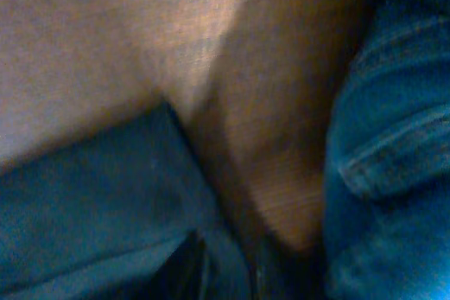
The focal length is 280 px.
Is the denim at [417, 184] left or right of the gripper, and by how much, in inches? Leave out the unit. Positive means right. 1.9
